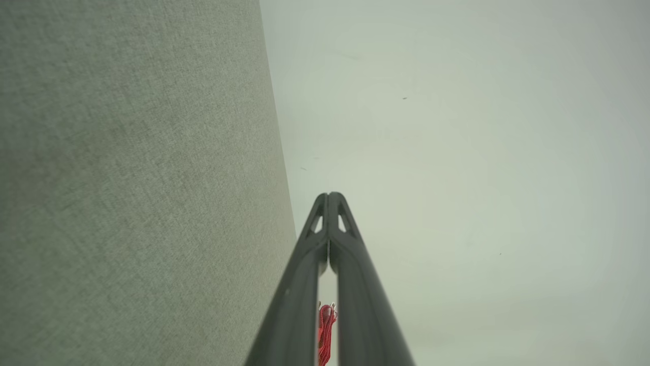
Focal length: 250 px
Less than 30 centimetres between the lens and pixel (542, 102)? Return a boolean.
false
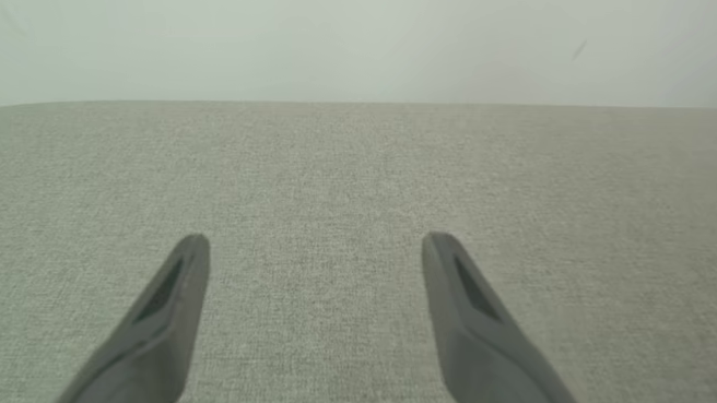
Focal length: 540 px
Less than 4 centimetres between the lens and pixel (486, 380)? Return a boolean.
false
